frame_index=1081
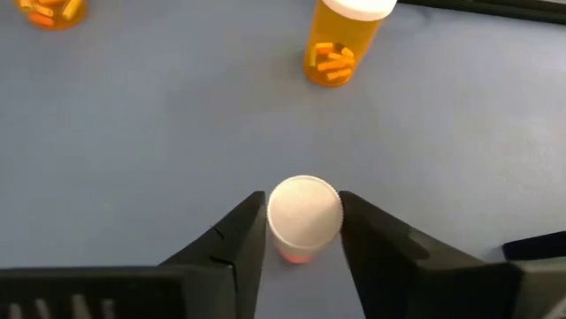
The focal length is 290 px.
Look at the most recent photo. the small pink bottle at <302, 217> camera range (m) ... 0.10
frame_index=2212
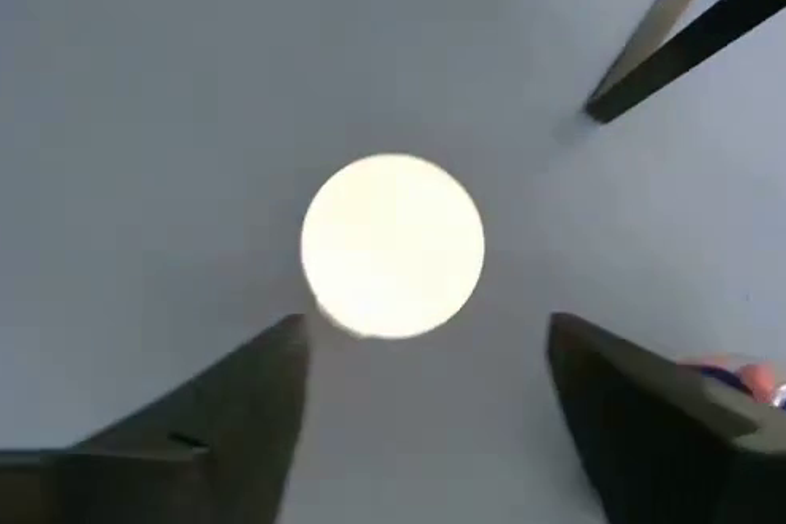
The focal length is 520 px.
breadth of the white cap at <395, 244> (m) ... 0.05
